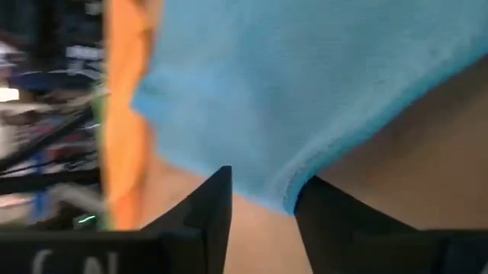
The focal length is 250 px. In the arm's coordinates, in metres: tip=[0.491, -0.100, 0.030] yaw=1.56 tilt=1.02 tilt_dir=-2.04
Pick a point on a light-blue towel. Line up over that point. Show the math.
Light-blue towel: pixel (282, 76)
Where the gripper would land: (314, 173)
Error right in the picture ≈ -0.020 m
Error up in the picture ≈ 0.055 m
Picture right, in the arm's axes = (cos(yaw), sin(yaw)) = (cos(1.56), sin(1.56)) = (0.011, 1.000)
Picture up, in the arm's axes = (-sin(yaw), cos(yaw)) = (-1.000, 0.011)
Move = error right × picture right + error up × picture up = -0.020 × (0.011, 1.000) + 0.055 × (-1.000, 0.011) = (-0.055, -0.019) m
New position = tip + move = (0.491, -0.100) + (-0.055, -0.019) = (0.436, -0.119) m
Distance to move = √((-0.055)² + (-0.019)²) = 0.058 m
Lined up before moving (within 0.02 m)? 0.058 ≥ 0.02, so no
